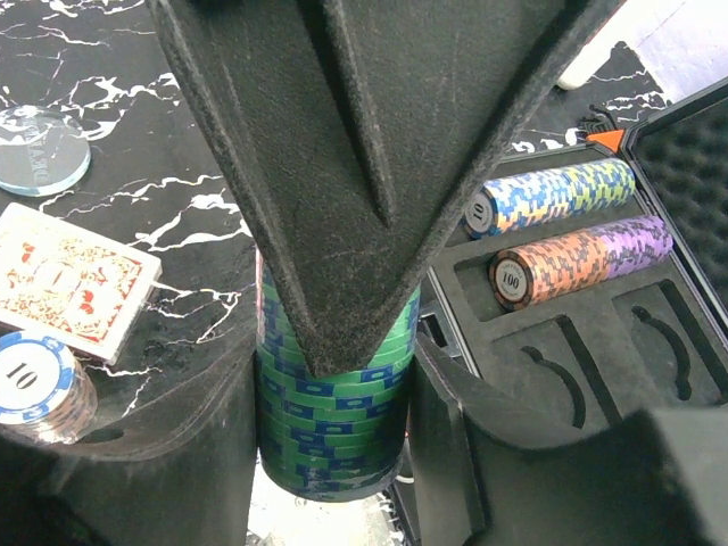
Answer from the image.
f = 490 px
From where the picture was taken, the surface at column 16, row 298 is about 25 cm away.
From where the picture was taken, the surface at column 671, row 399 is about 34 cm away.
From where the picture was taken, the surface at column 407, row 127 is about 8 cm away.
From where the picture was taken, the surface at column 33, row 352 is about 21 cm away.
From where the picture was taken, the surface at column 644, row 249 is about 35 cm away.
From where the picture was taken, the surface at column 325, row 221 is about 9 cm away.
